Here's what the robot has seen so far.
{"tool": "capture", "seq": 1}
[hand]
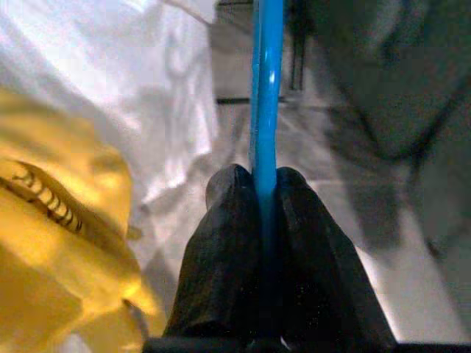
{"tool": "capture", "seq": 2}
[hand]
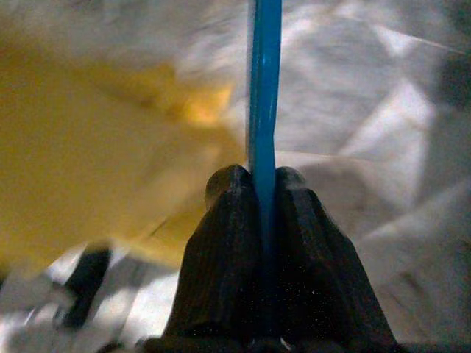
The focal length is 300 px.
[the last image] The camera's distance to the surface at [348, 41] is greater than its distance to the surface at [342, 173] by 6 inches.
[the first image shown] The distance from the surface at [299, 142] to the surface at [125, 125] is 21 inches.
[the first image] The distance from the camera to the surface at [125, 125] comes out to 19 inches.
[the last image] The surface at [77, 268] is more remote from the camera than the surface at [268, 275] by 22 inches.
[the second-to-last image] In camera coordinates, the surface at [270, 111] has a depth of 3 inches.
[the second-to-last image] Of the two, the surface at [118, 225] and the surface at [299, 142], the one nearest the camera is the surface at [118, 225].
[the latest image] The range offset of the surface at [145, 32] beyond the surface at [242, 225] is 34 inches.
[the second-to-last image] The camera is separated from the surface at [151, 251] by 28 inches.
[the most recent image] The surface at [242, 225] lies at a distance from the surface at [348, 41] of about 37 inches.
